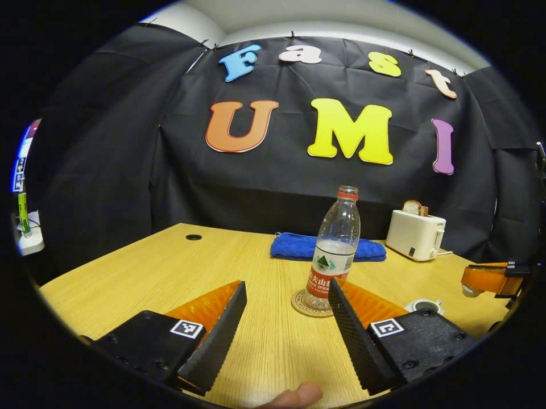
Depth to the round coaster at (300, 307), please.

23.6 cm

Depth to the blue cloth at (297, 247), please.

47.8 cm

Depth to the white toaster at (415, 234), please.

41.6 cm

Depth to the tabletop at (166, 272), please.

28.6 cm

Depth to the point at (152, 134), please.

56.8 cm

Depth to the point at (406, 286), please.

27.5 cm

